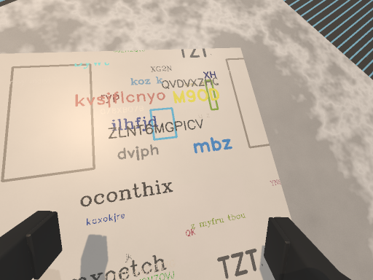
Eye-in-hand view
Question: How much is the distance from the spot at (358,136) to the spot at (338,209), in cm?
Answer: 7.5

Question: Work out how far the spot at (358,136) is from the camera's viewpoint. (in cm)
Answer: 18.1

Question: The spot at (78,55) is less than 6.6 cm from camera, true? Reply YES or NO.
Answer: NO.

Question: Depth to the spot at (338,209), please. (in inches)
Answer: 6.1

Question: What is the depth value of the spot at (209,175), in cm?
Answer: 14.8

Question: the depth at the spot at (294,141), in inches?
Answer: 6.6

